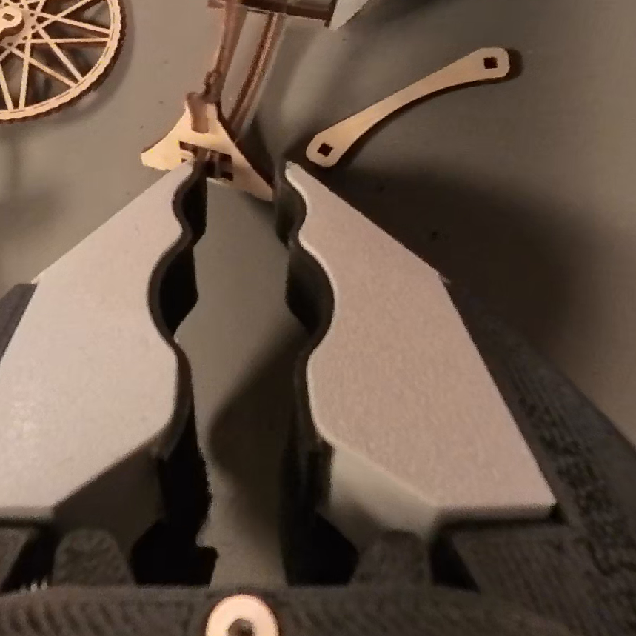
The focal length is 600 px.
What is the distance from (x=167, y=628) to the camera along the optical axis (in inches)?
2.12

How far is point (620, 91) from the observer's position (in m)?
0.150

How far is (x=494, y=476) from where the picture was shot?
0.074 m

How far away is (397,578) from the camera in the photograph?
0.207 ft

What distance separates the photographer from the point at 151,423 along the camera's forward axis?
0.240 feet

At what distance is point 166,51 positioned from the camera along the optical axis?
0.163 meters

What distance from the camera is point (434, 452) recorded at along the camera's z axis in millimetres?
75

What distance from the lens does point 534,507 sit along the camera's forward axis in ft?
0.234

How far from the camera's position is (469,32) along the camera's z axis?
6.13 inches
